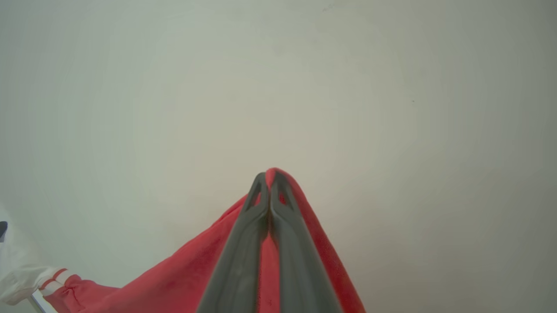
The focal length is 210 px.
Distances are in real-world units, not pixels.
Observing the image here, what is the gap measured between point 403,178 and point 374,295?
191mm

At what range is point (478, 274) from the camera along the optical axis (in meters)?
0.259

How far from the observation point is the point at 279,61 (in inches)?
13.82

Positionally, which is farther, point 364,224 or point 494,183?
point 364,224

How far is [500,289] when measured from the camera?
0.826 feet

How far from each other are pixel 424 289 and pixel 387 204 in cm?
13.6

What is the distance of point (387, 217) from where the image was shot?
28.5 centimetres

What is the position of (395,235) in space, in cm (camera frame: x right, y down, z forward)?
(15.9, 8.5, 28.8)

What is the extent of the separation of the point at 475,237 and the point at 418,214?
6.8cm

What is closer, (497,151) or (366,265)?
(497,151)

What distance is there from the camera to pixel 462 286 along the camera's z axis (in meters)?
0.270

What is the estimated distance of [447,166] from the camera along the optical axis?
0.242 meters

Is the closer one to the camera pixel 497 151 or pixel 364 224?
pixel 497 151

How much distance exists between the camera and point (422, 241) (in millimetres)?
276

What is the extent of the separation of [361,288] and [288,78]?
0.354m

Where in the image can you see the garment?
(182,278)

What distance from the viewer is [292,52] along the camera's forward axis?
1.125 feet

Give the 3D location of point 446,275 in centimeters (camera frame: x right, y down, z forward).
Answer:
(22.2, 13.6, 27.5)
